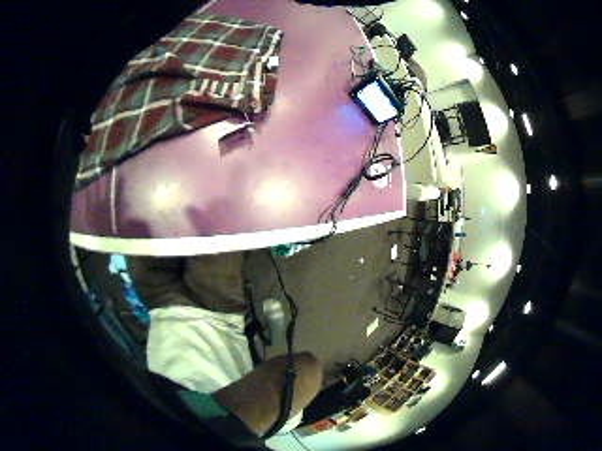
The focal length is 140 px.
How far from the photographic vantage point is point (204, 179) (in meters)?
0.167

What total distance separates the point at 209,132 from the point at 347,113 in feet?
0.959

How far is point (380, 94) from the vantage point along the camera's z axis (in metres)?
0.259

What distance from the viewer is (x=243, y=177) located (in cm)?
19.3

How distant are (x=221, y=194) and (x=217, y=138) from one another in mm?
82

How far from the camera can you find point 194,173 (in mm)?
161

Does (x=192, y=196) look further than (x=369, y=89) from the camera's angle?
No

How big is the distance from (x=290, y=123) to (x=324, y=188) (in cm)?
13.1

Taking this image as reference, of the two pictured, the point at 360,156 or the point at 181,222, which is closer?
the point at 181,222

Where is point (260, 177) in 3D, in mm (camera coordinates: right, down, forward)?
(-63, -41, 204)

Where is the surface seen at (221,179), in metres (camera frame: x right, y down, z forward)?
(-0.112, -0.035, 0.178)

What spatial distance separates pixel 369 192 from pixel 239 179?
275 millimetres

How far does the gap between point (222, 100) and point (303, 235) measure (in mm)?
240

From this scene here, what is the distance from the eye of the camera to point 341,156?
0.922 ft

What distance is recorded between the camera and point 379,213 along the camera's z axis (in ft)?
1.109

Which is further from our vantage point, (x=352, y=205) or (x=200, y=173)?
(x=352, y=205)

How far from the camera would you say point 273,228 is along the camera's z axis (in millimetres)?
212

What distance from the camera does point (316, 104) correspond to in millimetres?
259

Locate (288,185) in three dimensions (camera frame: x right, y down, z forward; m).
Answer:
(-0.024, -0.032, 0.226)

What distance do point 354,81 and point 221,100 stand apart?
0.383 m

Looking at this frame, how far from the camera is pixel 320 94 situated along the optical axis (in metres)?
0.266
